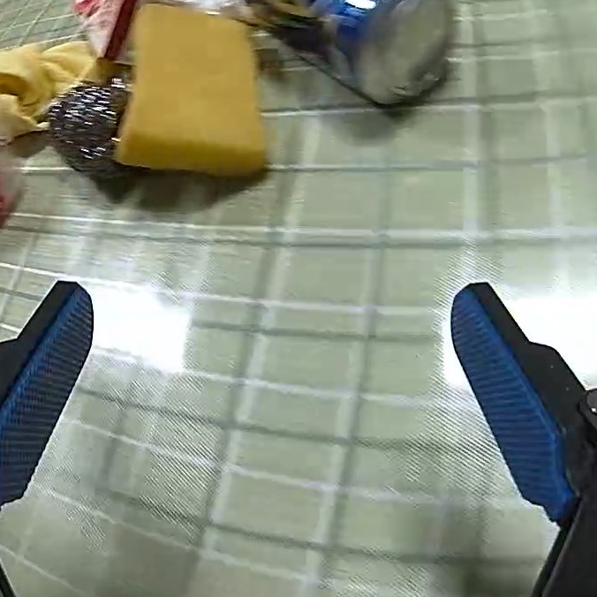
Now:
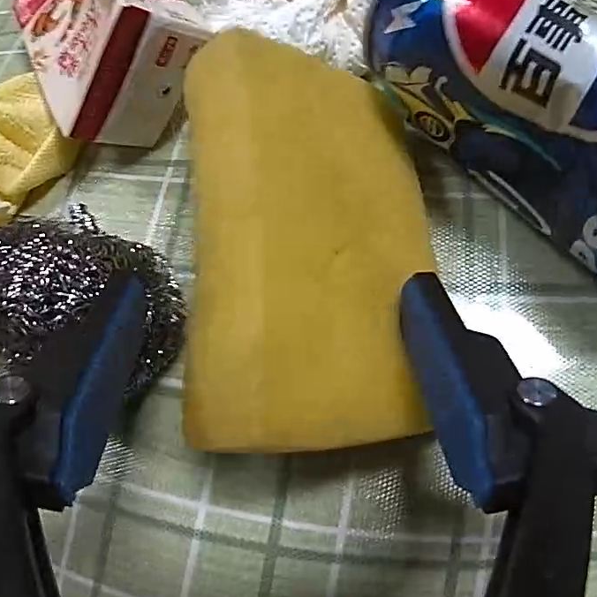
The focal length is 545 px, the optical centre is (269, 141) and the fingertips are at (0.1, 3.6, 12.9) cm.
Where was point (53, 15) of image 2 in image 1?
[97, 5]
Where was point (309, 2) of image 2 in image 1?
out of view
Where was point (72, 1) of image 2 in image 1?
out of view
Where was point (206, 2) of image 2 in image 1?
out of view
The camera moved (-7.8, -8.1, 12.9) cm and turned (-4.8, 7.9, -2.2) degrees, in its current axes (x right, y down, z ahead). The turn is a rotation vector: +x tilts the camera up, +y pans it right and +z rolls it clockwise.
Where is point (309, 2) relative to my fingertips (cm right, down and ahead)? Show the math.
In image 1: out of view, so can't triangulate
Depth by eye ≈ 18.1 cm
Right of the camera ≈ 1.4 cm
Down from the camera ≈ -4.8 cm
Offset = (right, down, depth) − fingertips = (1.4, -4.8, 18.1) − (0.1, 3.6, 12.9) = (1.3, -8.4, 5.2) cm
Is that point where the fingertips would close? no
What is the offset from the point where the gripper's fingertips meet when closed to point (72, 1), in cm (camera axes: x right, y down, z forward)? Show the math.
In image 1: out of view, so can't triangulate
Depth by eye ≈ 20.5 cm
Right of the camera ≈ -8.0 cm
Down from the camera ≈ -5.7 cm
Offset = (right, down, depth) − fingertips = (-8.0, -5.7, 20.5) − (0.1, 3.6, 12.9) = (-8.1, -9.3, 7.6) cm
Is that point where the fingertips would close? no
